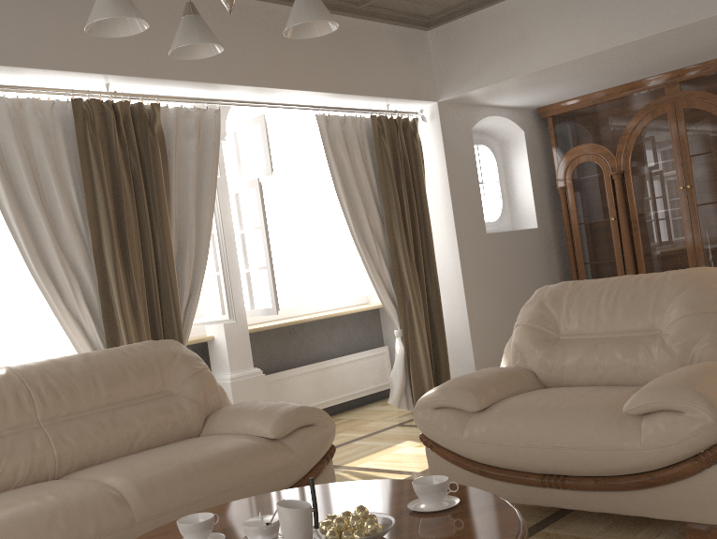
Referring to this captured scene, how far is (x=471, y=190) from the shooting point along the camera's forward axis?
6677mm

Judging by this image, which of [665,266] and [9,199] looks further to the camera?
[665,266]

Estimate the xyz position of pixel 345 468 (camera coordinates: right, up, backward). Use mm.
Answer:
(-72, -1118, -4668)

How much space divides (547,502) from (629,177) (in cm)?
439

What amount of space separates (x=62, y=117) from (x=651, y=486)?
3323mm

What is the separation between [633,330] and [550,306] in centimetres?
41

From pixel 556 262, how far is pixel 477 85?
6.74ft

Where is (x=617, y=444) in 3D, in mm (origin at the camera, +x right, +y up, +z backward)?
(913, -618, -2962)

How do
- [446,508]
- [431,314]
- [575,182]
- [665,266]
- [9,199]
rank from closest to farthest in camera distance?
1. [446,508]
2. [9,199]
3. [431,314]
4. [665,266]
5. [575,182]

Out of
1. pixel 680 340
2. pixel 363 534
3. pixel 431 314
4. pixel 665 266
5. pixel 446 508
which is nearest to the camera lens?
pixel 363 534

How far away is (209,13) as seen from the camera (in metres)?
4.90

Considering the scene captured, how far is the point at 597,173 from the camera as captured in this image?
7.19 m

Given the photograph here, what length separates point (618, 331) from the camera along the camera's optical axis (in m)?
3.59

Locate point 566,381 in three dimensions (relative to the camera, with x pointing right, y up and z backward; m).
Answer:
(0.91, -0.49, -3.68)

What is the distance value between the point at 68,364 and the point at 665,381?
2397mm

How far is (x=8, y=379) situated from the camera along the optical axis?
3.30m

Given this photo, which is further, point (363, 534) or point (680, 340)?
point (680, 340)

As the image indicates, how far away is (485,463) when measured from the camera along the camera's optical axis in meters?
3.38

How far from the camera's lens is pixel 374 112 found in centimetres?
616

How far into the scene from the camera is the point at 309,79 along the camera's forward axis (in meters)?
5.46

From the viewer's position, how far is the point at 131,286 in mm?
4397

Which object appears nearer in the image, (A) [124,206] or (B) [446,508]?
(B) [446,508]

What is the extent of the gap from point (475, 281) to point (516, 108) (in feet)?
5.63
